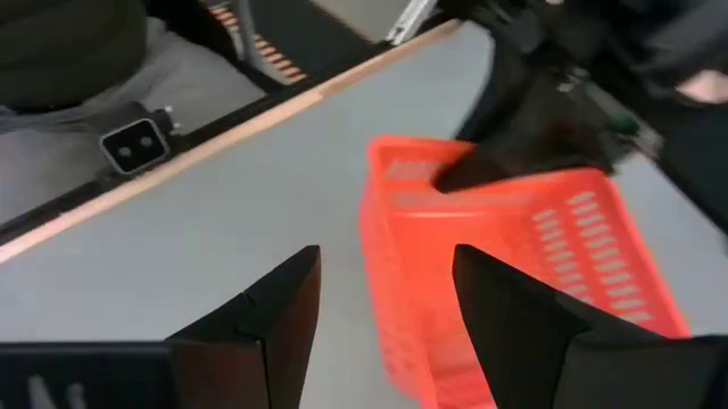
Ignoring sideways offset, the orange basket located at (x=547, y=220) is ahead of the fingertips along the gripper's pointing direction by 13.3 centimeters.
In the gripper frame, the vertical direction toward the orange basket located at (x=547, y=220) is down.
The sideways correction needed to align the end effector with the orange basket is 12.2 centimeters to the right.
